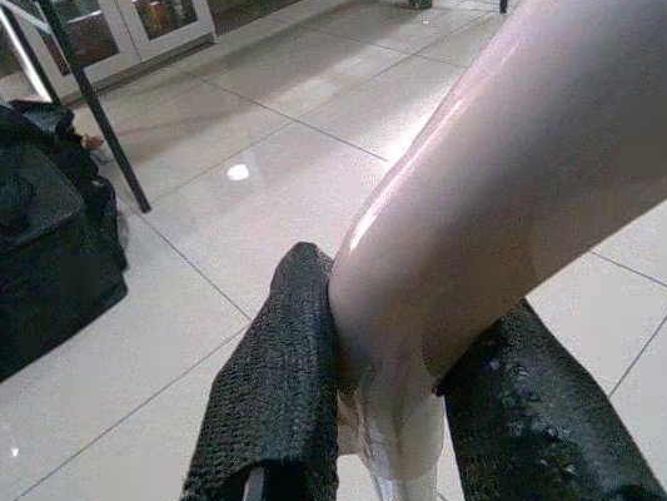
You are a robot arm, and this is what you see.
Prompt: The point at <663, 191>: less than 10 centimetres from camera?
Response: yes

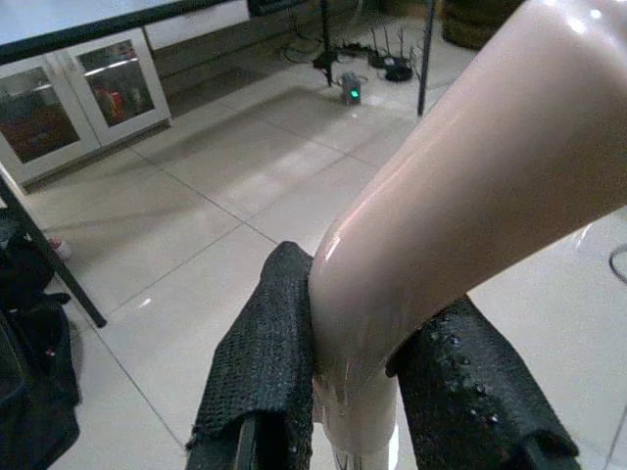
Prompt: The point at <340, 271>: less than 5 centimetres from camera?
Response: no

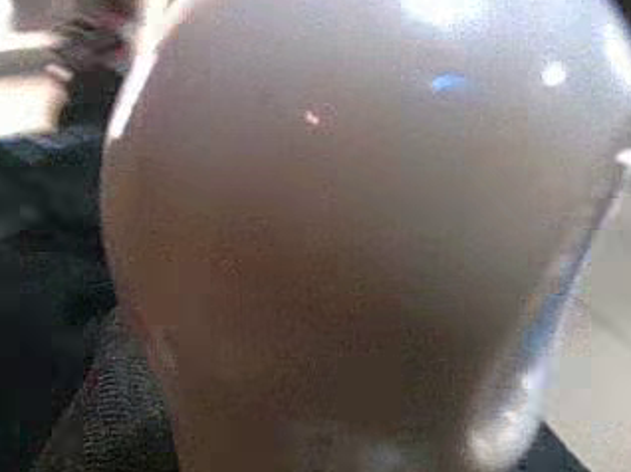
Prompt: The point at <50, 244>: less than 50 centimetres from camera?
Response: no

